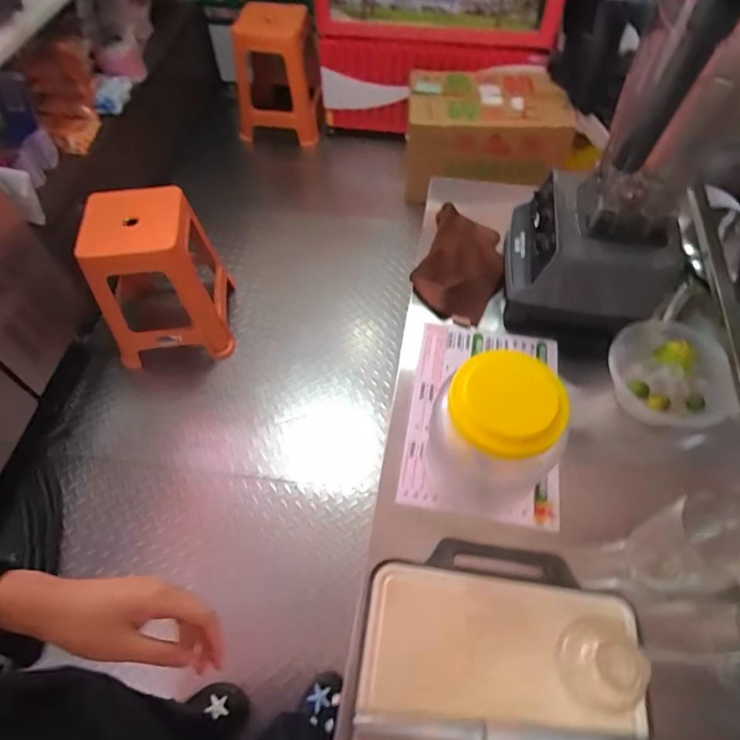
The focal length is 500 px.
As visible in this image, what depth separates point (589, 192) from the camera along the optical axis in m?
0.684

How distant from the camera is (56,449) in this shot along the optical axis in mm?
1512

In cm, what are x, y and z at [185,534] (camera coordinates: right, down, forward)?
(-51.8, 46.4, 139.8)

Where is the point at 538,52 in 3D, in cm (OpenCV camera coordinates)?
(65.0, -122.1, 191.6)

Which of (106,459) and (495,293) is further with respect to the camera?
(106,459)

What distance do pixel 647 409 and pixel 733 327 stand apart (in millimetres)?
156

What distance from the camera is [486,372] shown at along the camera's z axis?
528 millimetres

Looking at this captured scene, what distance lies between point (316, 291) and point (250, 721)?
4.307 ft

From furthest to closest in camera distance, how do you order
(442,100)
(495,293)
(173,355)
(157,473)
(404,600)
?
(442,100) → (173,355) → (157,473) → (495,293) → (404,600)

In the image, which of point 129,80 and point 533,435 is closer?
point 533,435

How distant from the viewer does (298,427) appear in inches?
61.16

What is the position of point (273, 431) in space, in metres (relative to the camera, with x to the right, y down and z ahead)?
(-0.299, 0.190, 1.536)

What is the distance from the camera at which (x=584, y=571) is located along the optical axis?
2.296ft

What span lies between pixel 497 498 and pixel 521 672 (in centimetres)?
19.1

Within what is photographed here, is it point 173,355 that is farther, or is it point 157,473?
point 173,355

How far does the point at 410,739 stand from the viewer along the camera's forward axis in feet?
1.642

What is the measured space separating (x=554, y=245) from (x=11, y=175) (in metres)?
1.395

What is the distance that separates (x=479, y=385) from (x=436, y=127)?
5.396 feet

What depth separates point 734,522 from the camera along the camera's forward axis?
1.646ft

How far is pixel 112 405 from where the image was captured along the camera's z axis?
161.6cm

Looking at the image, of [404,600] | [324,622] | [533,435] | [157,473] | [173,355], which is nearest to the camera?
[533,435]

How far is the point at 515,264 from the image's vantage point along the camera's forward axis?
0.765 metres

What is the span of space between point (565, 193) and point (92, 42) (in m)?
1.861
